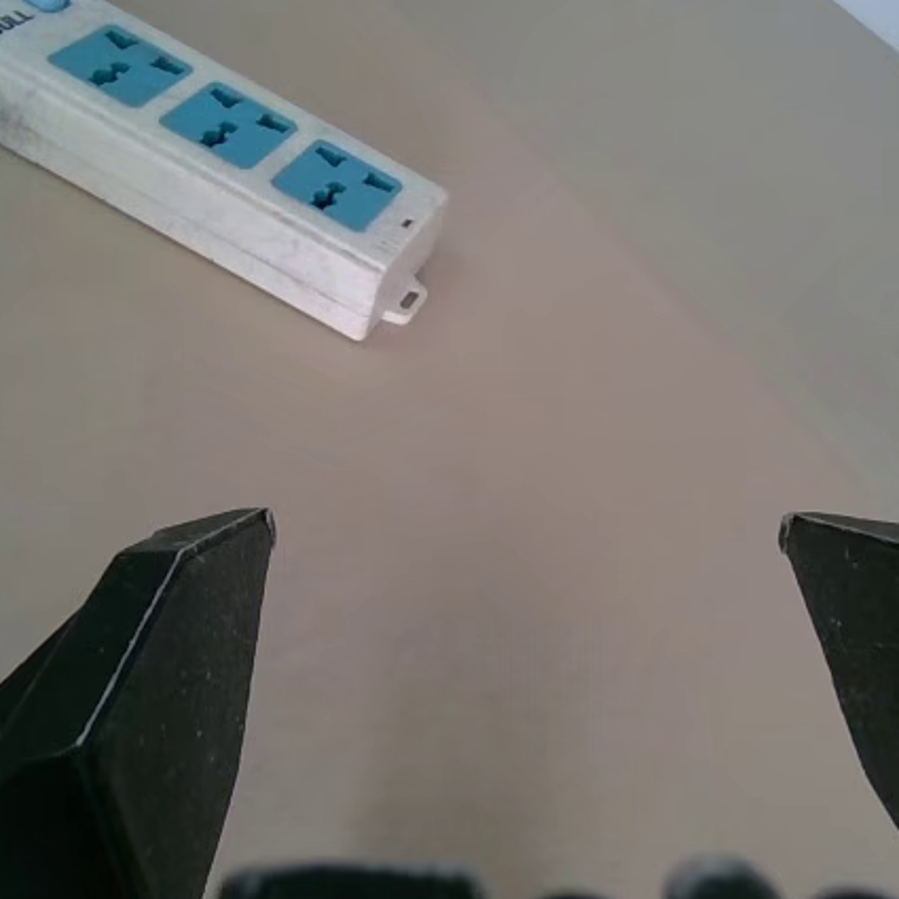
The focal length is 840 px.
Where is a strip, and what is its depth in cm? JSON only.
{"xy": [170, 123], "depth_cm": 25.4}
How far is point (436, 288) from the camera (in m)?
0.315
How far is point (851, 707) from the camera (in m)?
0.088
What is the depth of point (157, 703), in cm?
6.7
